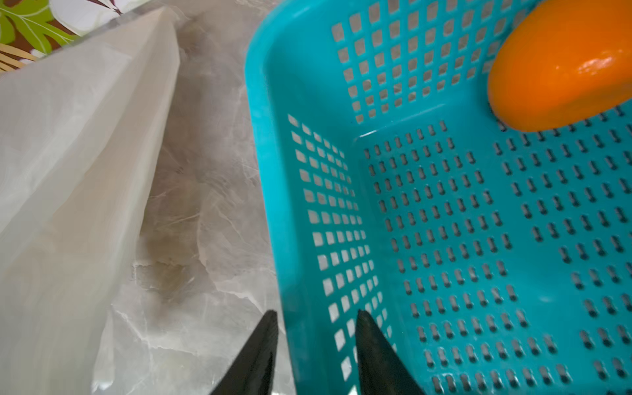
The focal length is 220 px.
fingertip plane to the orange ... 6.9 cm
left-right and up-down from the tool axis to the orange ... right 12.8 cm, up 9.0 cm
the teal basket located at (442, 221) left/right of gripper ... right
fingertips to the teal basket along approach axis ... 8.0 cm
